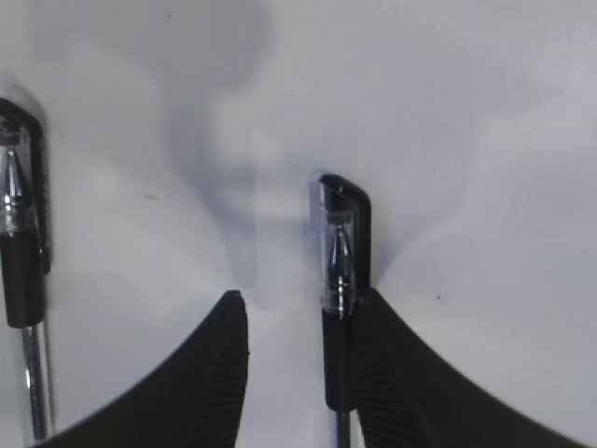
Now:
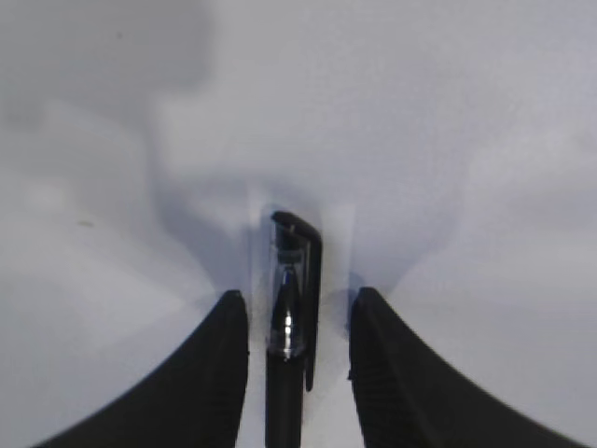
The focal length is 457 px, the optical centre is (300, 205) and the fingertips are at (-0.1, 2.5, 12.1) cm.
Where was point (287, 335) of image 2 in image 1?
[341, 294]
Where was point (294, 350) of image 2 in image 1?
[347, 308]
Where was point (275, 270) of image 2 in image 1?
[326, 231]
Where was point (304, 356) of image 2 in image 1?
[356, 315]
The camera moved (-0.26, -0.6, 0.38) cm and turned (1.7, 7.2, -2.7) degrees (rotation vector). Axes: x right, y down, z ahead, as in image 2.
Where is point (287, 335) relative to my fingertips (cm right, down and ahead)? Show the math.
Same point in image 1: (341, 294)
Lens distortion: small
Without the rotation = (341, 294) rotated by (-1.7, -7.2, 2.7) degrees = (279, 308)
Parallax in y = 308 - 335 = -27 px
Pixels from centre = 308 - 205 = 103 px
Depth = (focal length * move down - pixels from centre * move ahead) / parallax = (457 * (-0.6) - 103 * 0.38) / (-27) = (-274.2 - 39.14) / (-27) = -313.34 / (-27) = 11.6 cm
Right of the camera = (x - centre x) * depth / focal length = (287 - 300) * 11.6 / 457 = -0.3 cm
Down from the camera = (y - centre y) * depth / focal length = (335 - 205) * 11.6 / 457 = 3.3 cm
From the fingertips = (right, down, depth) - fingertips = (-0.3, 3.3, 11.6) - (-0.1, 2.5, 12.1) = (-0.2, 0.8, -0.5) cm
Between the fingers? yes
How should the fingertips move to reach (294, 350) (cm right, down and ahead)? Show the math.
Same point in image 1: (347, 308)
Lens distortion: small
Without the rotation = (347, 308) rotated by (-1.7, -7.2, 2.7) degrees = (284, 323)
Parallax in y = 323 - 350 = -27 px
Pixels from centre = 323 - 205 = 118 px
Depth = (focal length * move down - pixels from centre * move ahead) / parallax = (457 * (-0.6) - 118 * 0.38) / (-27) = (-274.2 - 44.84) / (-27) = -319.04 / (-27) = 11.8 cm
Right of the camera = (x - centre x) * depth / focal length = (294 - 300) * 11.8 / 457 = -0.2 cm
Down from the camera = (y - centre y) * depth / focal length = (350 - 205) * 11.8 / 457 = 3.7 cm
From the fingertips = (right, down, depth) - fingertips = (-0.2, 3.7, 11.8) - (-0.1, 2.5, 12.1) = (-0.1, 1.2, -0.3) cm
Between the fingers? yes
